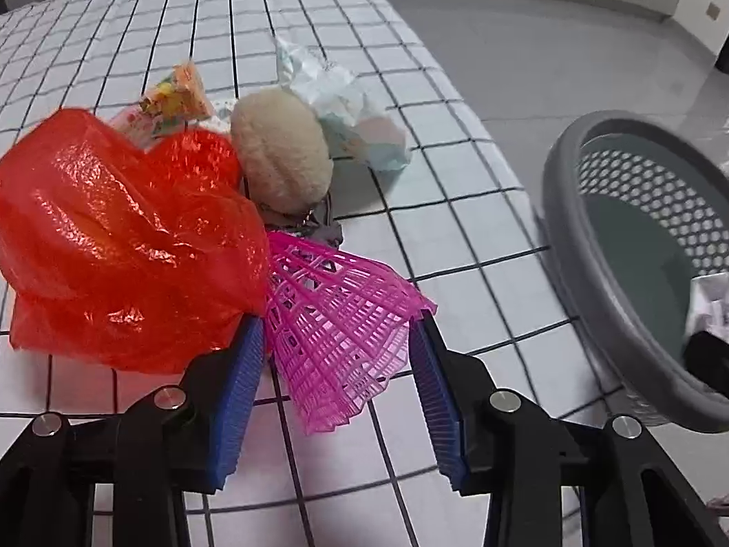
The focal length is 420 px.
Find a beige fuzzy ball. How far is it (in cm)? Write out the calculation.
Pixel: (279, 151)
Edge pixels: (261, 89), (303, 214)
Span in pixels = √((303 - 261)² + (214 - 89)²) = 132 px
Real span ≈ 6.6 cm
Depth = focal length · real span / span in pixels = 420 · 6.6 / 132 = 21.0 cm
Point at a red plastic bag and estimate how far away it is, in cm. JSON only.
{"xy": [123, 235], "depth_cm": 11.6}
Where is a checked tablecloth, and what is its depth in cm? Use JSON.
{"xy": [62, 42], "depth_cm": 37.0}
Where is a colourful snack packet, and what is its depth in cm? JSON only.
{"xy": [175, 96], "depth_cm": 24.7}
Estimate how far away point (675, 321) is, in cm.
32.5
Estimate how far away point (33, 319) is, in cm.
12.4
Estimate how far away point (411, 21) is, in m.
1.373
